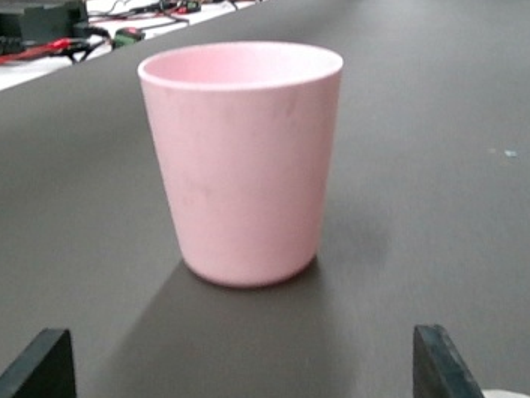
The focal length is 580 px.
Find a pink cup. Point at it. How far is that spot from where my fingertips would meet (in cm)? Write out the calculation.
Where the fingertips would meet: at (247, 367), depth ≈ 16.4 cm
Pink cup: at (240, 111), depth ≈ 18.8 cm
Forward = object depth − fingertip depth = 18.8 − 16.4 = 2.4 cm
Right of the fingertips ≈ -0.4 cm
Down from the fingertips ≈ -7.4 cm
Straight-line distance = √(forward² + right² + down²) = √(2.4² + (-0.4)² + (-7.4)²) = 7.8 cm
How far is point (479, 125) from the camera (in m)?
0.40
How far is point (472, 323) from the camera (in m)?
0.20
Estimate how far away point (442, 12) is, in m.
0.94
